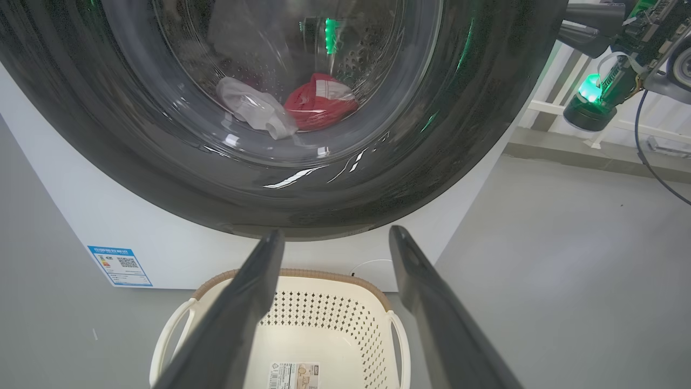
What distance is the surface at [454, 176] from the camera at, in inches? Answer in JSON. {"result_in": 12}
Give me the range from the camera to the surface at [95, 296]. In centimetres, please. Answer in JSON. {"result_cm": 43}
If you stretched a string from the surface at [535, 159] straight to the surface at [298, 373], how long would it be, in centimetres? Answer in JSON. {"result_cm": 146}
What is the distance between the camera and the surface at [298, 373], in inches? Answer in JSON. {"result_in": 17}
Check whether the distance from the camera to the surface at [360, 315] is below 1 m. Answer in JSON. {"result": true}
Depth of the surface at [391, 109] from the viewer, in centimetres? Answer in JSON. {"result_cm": 32}
